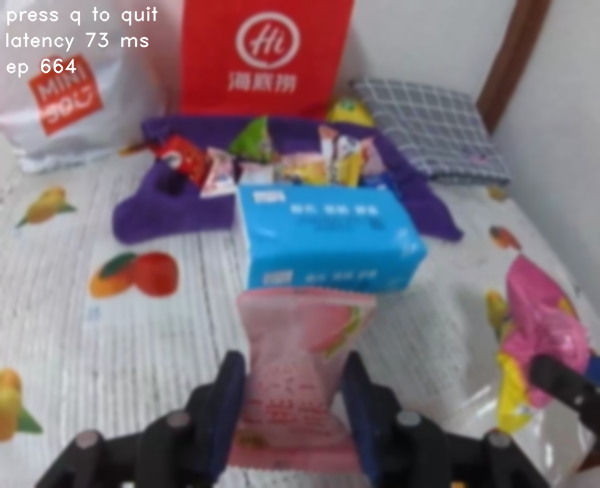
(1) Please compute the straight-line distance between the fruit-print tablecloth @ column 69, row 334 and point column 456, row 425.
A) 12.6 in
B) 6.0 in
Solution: A)
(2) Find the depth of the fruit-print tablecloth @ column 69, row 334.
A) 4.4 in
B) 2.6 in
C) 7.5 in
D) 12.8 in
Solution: C)
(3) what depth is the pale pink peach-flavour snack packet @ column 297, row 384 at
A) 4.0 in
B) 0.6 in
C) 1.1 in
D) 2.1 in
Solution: A)
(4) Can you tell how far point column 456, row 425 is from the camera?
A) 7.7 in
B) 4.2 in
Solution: A)
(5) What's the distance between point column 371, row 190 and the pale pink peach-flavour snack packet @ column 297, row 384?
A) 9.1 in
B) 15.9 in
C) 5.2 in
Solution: A)
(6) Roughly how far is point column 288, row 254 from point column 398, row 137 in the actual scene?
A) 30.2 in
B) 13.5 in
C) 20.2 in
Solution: B)
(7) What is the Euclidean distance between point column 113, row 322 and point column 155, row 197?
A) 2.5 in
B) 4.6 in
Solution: B)
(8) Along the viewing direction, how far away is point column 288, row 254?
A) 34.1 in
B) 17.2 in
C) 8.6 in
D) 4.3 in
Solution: C)
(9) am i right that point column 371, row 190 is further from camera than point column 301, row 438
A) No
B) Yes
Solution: B)
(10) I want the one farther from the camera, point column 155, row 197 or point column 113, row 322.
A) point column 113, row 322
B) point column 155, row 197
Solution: B)
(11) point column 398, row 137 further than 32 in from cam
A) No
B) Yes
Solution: A)
